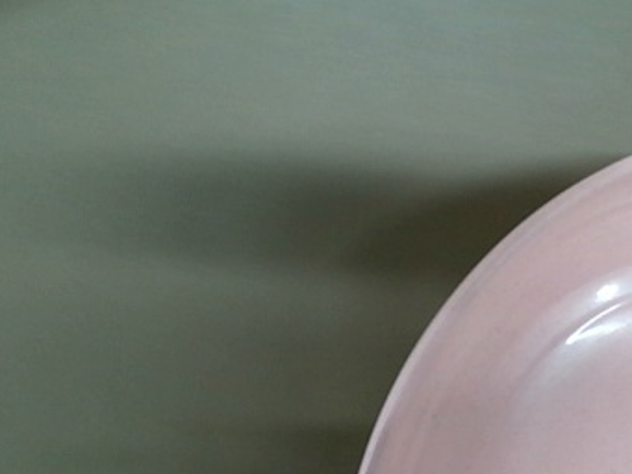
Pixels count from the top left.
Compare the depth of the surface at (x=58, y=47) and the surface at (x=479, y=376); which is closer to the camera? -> the surface at (x=479, y=376)
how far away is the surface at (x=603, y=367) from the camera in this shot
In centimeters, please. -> 14.0 centimetres
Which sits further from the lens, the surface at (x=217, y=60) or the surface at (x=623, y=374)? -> the surface at (x=217, y=60)
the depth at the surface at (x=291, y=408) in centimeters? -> 25.6 centimetres
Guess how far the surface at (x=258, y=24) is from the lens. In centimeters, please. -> 23.4 centimetres
